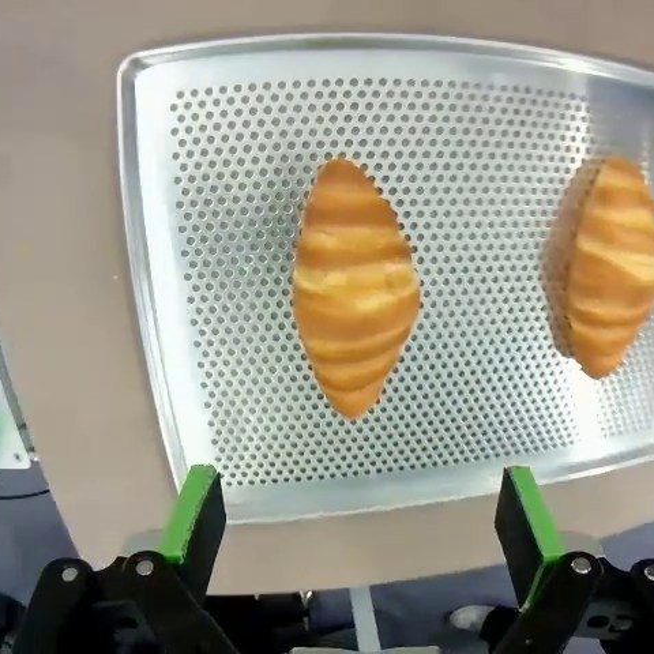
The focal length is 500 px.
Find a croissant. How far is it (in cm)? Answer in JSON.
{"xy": [356, 292], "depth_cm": 24.6}
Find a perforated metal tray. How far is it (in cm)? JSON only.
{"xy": [474, 132], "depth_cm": 27.1}
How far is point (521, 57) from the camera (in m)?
0.256
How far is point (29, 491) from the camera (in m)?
1.266
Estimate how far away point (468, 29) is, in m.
0.249
